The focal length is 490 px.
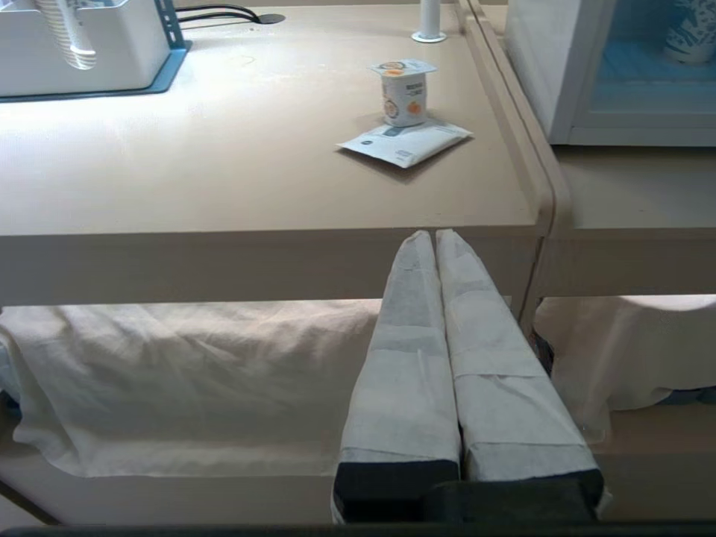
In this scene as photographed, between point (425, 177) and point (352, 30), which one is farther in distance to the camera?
point (352, 30)

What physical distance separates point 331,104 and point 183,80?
23.2 cm

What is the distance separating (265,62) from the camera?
0.74 m

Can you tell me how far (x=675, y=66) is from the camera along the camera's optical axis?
0.54 meters

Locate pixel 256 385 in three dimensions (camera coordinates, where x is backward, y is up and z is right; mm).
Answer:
(-785, -186, -160)

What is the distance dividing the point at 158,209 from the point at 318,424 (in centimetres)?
46.4

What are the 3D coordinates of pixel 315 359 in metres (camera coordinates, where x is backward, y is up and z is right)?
(-0.757, -0.140, -0.065)

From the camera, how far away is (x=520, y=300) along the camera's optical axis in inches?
20.44

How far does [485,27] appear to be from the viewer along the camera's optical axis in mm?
741

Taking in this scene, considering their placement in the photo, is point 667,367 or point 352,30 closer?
point 667,367

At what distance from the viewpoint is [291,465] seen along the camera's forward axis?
0.80 meters

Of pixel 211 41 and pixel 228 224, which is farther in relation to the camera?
pixel 211 41

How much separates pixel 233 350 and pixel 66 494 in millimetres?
460

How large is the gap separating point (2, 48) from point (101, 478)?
652 mm

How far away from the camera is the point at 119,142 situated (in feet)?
1.90

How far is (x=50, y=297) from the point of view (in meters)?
0.52

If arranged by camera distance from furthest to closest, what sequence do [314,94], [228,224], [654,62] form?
1. [314,94]
2. [654,62]
3. [228,224]

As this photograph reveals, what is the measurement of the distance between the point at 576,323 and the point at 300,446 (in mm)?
499

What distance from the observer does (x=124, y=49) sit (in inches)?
25.26

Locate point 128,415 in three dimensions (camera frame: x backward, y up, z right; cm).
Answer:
(-83.7, -24.7, -38.2)

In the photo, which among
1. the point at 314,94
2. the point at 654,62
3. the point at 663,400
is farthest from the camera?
the point at 663,400

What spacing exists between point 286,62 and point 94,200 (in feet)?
1.23

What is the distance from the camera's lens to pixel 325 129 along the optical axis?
577 mm
